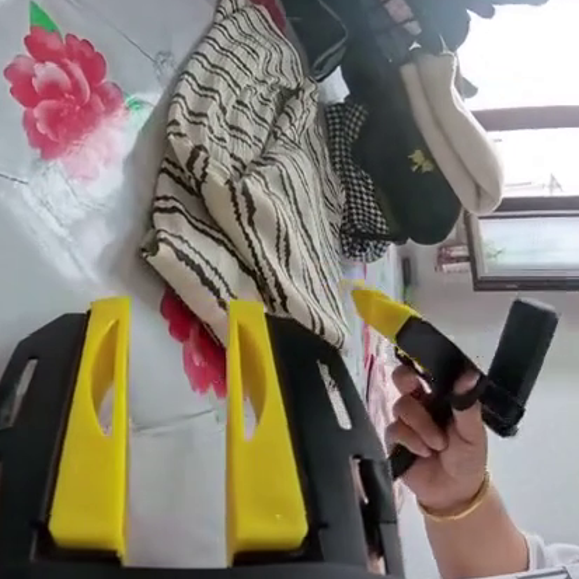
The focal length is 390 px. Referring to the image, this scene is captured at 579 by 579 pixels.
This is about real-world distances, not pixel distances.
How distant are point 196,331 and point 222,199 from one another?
8.3 cm

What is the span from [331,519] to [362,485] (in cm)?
1.2

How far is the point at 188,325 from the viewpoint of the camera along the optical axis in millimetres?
233

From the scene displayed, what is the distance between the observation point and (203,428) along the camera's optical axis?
23.9 cm

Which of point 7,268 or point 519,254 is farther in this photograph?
point 519,254

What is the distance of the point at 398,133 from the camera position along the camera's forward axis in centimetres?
61.1

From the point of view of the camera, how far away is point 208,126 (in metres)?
0.246

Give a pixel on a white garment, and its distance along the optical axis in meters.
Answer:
(449, 129), 0.563 meters

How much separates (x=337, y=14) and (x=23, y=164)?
1.788ft

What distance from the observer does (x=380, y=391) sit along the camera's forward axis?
3.323 feet

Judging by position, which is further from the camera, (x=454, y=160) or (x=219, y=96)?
(x=454, y=160)

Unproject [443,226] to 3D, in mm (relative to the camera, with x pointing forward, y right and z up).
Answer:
(670, 270, 108)

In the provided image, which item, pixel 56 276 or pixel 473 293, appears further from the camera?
pixel 473 293

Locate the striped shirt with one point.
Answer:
[248, 178]

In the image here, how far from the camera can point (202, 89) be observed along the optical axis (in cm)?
25.8

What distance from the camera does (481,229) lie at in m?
2.209

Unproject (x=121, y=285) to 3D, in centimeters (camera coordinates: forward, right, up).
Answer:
(17.8, -8.1, 0.3)

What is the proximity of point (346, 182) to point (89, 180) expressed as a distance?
541 millimetres

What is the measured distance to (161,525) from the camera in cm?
19.4
